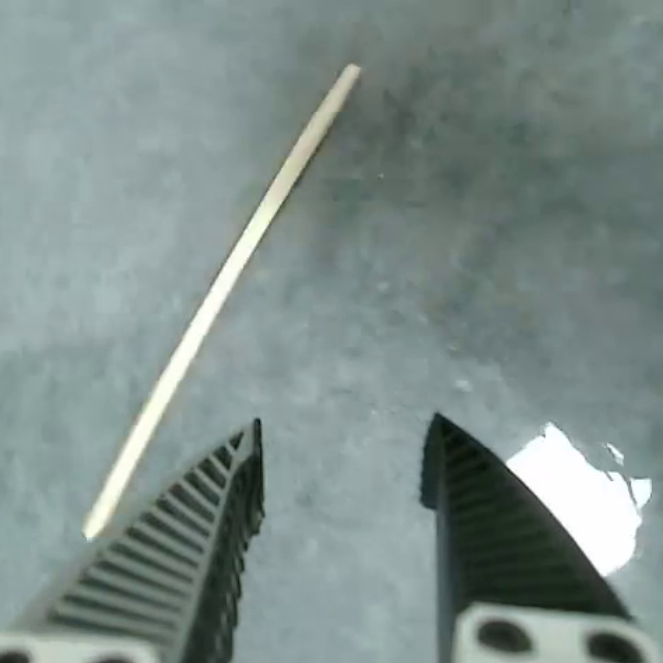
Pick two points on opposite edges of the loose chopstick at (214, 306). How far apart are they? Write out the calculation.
True size ≈ 20.4 cm
Edge pixels: (85, 536), (350, 64)
Size in pixels = √((350 − 85)² + (536 − 64)²) = 541 px
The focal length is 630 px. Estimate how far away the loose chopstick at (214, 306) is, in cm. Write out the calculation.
Depth = focal length × true size / size in pixels = 630 × 20.4 / 541 = 23.8 cm
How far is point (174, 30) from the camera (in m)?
0.21
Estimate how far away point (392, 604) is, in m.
0.22
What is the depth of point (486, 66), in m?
0.18
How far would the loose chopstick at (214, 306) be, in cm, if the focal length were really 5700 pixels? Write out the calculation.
Depth = focal length × true size / size in pixels = 5700 × 20.4 / 541 = 214.9 cm
